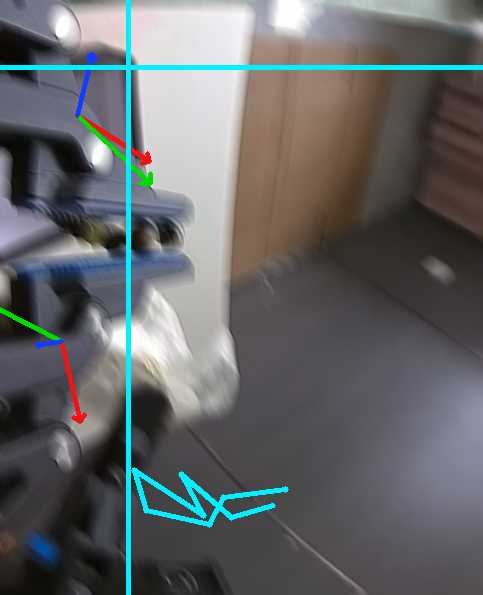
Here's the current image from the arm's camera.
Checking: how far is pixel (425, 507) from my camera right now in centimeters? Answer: 71.2
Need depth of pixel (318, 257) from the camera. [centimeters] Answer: 133.0
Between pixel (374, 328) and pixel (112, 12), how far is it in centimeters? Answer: 103.4
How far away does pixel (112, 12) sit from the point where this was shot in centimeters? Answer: 21.1
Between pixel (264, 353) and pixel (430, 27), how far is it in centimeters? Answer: 121.8
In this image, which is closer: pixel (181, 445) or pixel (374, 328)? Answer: pixel (181, 445)
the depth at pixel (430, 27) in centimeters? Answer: 109.8
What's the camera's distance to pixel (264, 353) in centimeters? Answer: 101.9
